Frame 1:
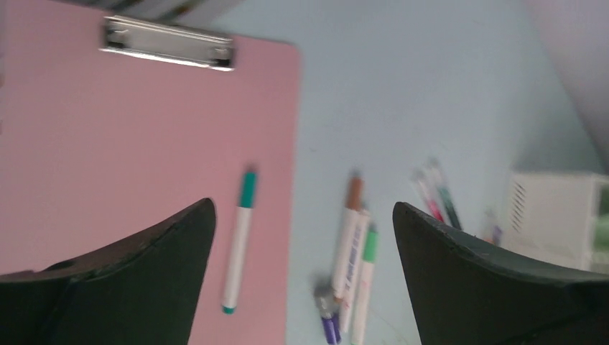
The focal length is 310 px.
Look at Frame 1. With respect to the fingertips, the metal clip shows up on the left side of the frame.
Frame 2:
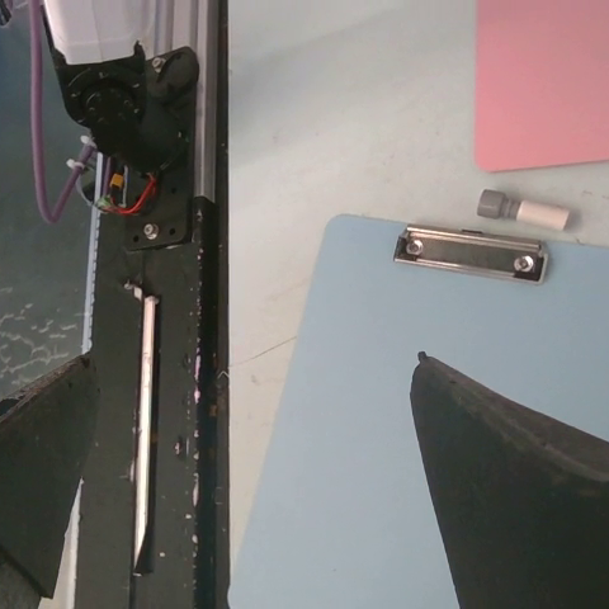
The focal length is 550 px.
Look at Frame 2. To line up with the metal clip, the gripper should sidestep right.
